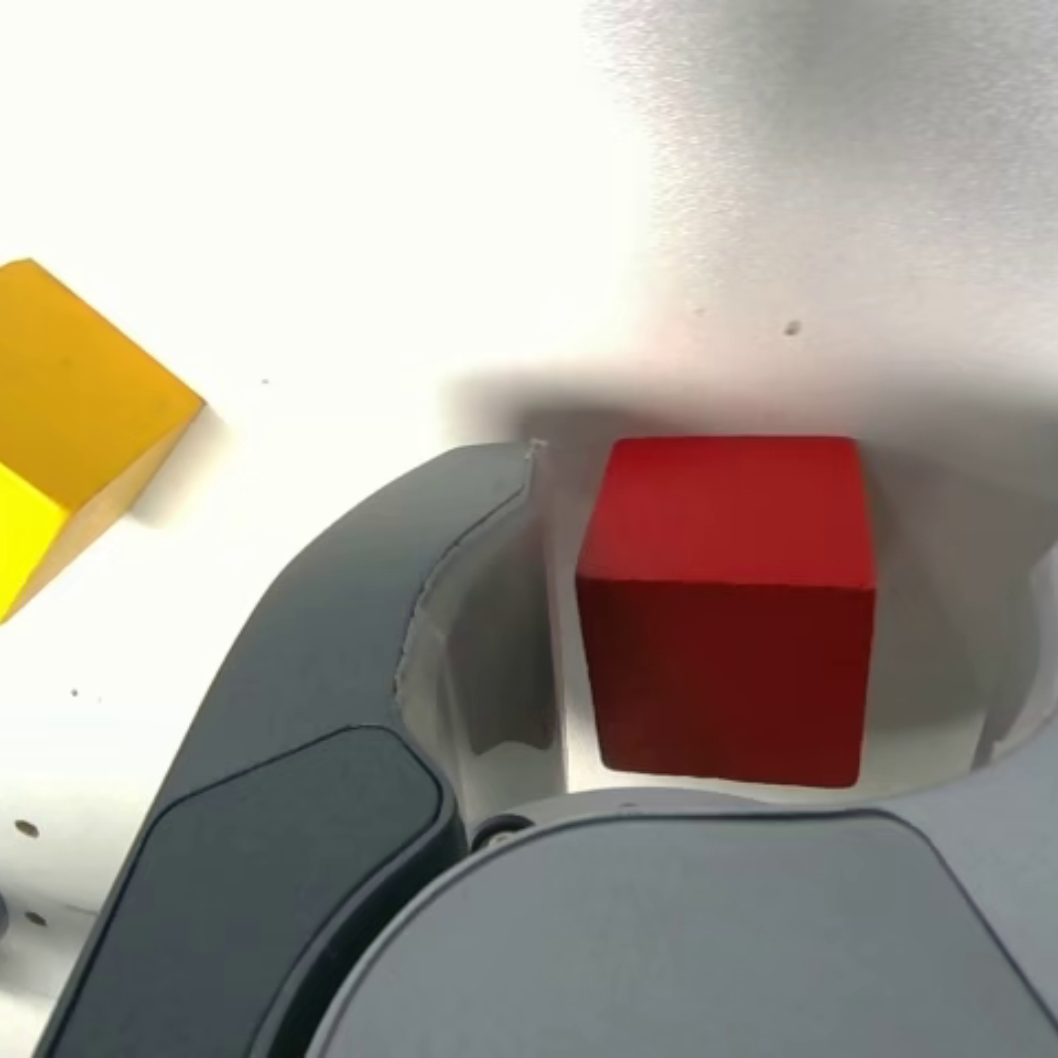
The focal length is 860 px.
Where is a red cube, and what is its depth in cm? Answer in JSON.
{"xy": [730, 607], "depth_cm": 11.6}
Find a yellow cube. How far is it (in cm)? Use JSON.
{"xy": [3, 430], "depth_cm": 13.4}
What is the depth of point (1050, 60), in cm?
10.5
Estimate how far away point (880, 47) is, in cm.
10.8
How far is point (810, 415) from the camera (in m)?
0.139
